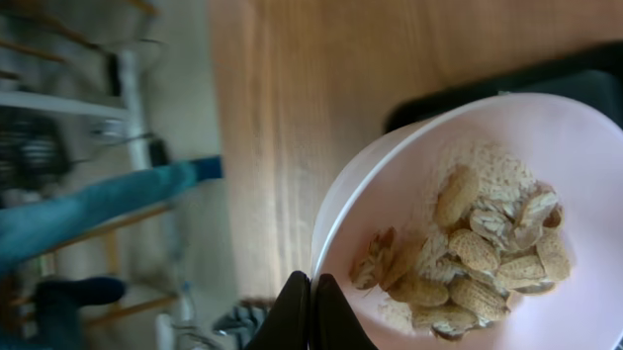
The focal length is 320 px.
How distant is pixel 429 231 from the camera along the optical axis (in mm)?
126

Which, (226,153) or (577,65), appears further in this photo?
(226,153)

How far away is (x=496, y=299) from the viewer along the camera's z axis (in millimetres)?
122

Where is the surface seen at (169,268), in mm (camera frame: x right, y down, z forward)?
(-592, 390, 1337)

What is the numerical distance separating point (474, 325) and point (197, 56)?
1438mm

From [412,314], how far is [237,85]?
0.34 meters

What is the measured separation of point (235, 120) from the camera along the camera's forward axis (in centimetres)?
39.4

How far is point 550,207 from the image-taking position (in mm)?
117

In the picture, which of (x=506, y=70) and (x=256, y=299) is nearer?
(x=506, y=70)

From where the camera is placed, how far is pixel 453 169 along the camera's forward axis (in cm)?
11.9

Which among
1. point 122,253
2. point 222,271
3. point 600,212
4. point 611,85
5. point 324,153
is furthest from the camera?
point 122,253

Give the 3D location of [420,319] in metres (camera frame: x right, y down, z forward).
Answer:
(0.043, 0.057, 0.125)

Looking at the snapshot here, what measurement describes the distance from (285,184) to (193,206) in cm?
102.6

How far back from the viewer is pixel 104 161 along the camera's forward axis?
1568 mm

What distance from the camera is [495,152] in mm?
114

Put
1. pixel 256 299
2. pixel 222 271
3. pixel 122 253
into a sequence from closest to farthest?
pixel 256 299 < pixel 222 271 < pixel 122 253

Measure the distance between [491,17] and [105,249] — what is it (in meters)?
1.73

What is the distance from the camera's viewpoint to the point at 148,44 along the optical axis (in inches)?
56.94

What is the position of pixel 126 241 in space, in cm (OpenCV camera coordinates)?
(-83.5, 30.1, 144.1)

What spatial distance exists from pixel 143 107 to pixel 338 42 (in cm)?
138.0

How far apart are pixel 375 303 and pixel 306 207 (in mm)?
237

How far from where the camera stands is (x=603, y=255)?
0.372 feet

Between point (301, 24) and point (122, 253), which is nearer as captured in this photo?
point (301, 24)
